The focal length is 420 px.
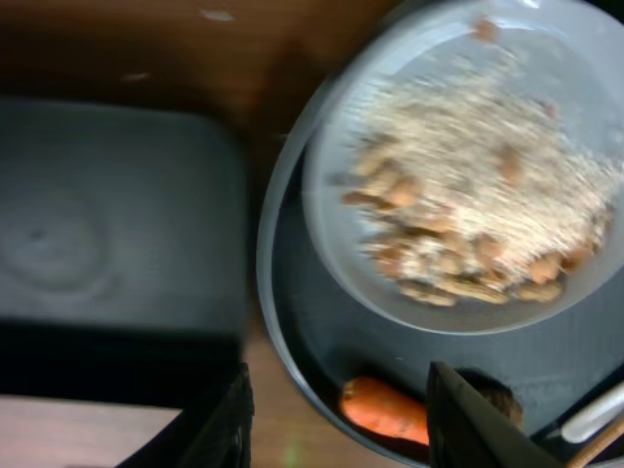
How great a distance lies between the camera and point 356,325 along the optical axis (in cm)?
28.5

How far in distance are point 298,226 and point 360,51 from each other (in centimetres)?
10.4

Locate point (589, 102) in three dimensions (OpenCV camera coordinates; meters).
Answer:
(0.143, -0.068, 0.206)

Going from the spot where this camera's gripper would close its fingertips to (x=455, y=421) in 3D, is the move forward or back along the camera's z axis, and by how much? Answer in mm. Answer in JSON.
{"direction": "back", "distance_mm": 23}

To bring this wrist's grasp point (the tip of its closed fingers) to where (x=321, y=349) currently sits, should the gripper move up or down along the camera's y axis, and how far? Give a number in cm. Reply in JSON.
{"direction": "down", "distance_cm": 4.6}

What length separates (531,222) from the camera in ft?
0.732

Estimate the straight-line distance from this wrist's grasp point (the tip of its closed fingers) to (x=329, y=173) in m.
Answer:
0.145

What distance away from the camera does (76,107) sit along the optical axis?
9.31 inches

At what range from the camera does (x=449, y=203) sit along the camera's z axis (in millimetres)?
216

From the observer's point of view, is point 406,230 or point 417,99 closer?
point 417,99

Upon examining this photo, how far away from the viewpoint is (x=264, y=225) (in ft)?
0.812

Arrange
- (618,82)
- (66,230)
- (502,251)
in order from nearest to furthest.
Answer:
(618,82) → (502,251) → (66,230)

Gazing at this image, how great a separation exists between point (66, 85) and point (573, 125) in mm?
268

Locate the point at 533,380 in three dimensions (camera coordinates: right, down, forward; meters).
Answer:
(0.163, 0.108, 0.297)

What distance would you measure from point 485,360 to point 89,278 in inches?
10.84

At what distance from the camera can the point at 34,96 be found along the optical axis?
0.236m

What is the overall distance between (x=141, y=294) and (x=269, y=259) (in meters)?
0.098

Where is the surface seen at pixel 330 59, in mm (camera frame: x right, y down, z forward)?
(10, -89, 216)

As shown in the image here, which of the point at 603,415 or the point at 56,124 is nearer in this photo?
the point at 56,124

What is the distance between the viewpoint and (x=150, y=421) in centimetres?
34.2

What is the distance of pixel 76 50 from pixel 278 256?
0.496 feet

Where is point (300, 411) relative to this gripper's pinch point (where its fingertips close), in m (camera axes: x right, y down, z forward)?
(-0.014, 0.103, 0.232)

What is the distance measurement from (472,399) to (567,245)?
207 mm

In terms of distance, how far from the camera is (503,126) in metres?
0.208

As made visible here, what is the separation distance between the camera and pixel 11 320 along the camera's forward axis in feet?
0.999

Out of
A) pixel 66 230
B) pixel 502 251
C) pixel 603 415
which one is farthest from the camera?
pixel 603 415

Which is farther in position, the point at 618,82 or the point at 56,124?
the point at 56,124
